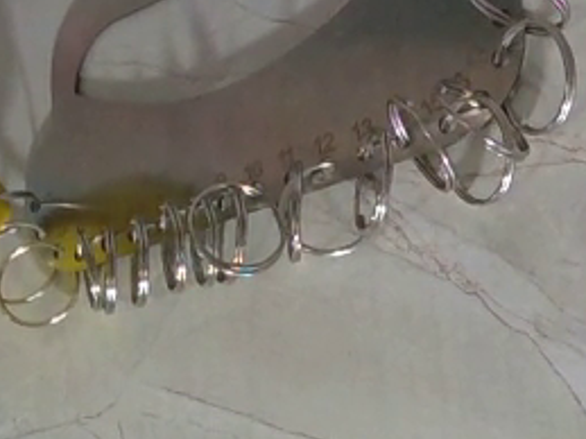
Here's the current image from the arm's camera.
> depth of the spot at pixel (168, 365) relative to the spot at pixel (523, 105), how much more
Report lengths in inches. No need to be exact.
About 2 in further away.
> what is distance of the plate at (304, 87) to the camera
Report lengths in inches. No need to be exact.
I'd say 8 in.
> how far away is the spot at pixel (23, 326) from the camera in this shot
Report lengths in inches. No need to be exact.
10 in from the camera.
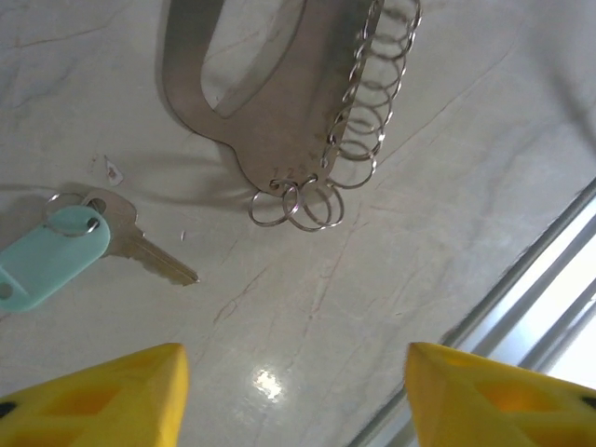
> depth of the spot at pixel (295, 151) relative to the spot at pixel (155, 350), how much more
Report lengths in inches. No need to be exact.
About 3 in further away.
> what is distance of the spot at pixel (399, 221) to the camera
Report lengths in inches. No need to be exact.
I'd say 7 in.
> how far away is the key at (123, 237) from the camera in this shot
Report lengths in inches. No need to be exact.
6 in from the camera.
